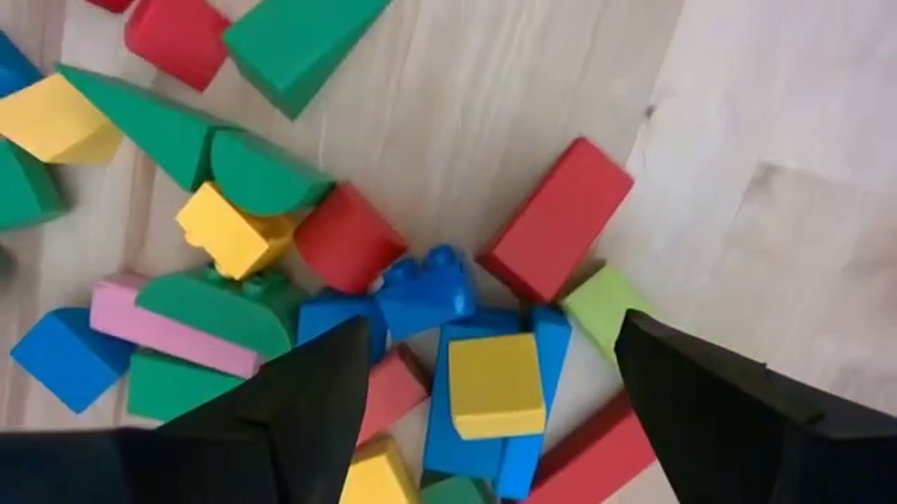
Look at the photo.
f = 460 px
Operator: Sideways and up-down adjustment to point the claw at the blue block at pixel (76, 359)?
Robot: Correction is 0.164 metres left and 0.049 metres down.
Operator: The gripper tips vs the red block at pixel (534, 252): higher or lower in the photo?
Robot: In the photo, the gripper tips appear lower than the red block at pixel (534, 252).
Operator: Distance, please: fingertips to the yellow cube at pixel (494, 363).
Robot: About 0.046 metres straight-line.
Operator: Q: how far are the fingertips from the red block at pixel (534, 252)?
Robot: My estimate: 0.059 metres.
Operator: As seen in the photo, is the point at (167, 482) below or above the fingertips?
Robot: The point at (167, 482) appears below the fingertips in the photo.
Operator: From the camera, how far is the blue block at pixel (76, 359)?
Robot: Approximately 0.184 metres.
